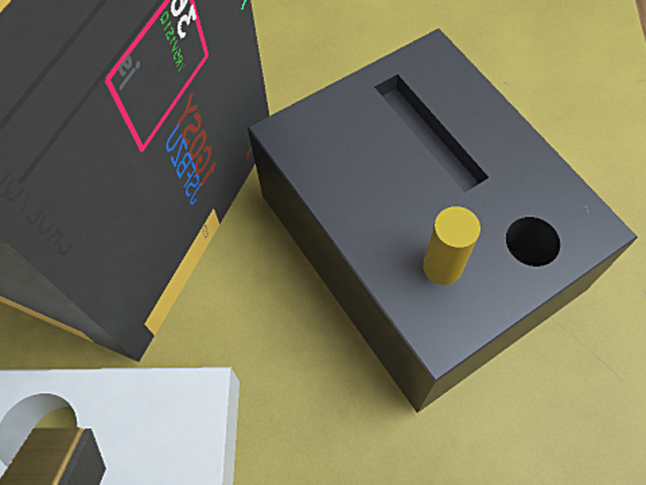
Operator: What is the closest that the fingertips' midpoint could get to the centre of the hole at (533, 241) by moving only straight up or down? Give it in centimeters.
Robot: 8
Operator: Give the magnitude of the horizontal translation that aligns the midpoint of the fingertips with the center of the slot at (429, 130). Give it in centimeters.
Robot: 10
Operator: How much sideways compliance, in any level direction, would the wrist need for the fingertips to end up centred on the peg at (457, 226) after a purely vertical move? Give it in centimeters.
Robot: 6
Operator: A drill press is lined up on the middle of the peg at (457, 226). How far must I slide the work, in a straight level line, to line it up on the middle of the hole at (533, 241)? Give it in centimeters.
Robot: 3
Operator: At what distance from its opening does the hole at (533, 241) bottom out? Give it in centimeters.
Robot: 2
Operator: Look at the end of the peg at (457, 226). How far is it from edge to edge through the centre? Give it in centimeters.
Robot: 1
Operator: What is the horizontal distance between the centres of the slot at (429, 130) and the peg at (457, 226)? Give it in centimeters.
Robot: 4
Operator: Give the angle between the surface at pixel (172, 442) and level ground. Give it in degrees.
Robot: 0
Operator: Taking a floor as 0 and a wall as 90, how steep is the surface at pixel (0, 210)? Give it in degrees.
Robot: 90
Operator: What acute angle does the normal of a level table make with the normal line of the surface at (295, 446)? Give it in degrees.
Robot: 0
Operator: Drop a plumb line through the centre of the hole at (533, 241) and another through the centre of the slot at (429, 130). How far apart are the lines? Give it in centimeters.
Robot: 5
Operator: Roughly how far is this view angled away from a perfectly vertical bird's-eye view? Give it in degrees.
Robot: 25
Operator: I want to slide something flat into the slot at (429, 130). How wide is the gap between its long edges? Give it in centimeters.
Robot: 1
